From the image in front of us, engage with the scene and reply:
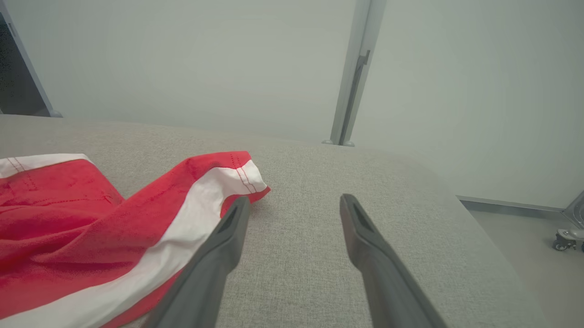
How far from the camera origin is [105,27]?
0.592 m

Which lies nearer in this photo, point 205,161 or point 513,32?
point 205,161

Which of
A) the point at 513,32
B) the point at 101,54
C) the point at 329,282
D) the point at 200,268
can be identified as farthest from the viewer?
the point at 101,54

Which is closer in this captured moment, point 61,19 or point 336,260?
point 336,260

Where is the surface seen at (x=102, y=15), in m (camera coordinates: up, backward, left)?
(0.450, -0.576, 0.507)

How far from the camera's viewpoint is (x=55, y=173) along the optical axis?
0.224 m

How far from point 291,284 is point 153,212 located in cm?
12.4

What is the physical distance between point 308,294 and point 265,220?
8.7 centimetres

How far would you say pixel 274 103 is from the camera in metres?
0.687

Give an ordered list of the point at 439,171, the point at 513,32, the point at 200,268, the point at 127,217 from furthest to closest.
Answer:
the point at 439,171 > the point at 513,32 > the point at 127,217 > the point at 200,268

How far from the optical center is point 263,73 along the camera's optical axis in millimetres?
640

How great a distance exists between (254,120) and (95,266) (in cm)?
62.1

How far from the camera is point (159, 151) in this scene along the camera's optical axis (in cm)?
33.5

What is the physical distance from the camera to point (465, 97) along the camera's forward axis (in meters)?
0.644

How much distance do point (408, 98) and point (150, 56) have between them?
75.5 centimetres

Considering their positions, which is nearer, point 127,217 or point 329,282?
point 127,217

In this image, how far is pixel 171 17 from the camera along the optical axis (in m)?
0.574

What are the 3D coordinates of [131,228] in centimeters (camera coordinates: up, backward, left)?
(-3.1, -15.0, 10.8)

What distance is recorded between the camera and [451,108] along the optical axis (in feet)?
2.184

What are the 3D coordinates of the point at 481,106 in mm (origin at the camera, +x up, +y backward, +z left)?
(229, -656, -573)

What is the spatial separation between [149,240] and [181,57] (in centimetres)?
65.1

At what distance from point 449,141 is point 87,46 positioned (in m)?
1.144

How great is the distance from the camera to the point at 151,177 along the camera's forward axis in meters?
0.280
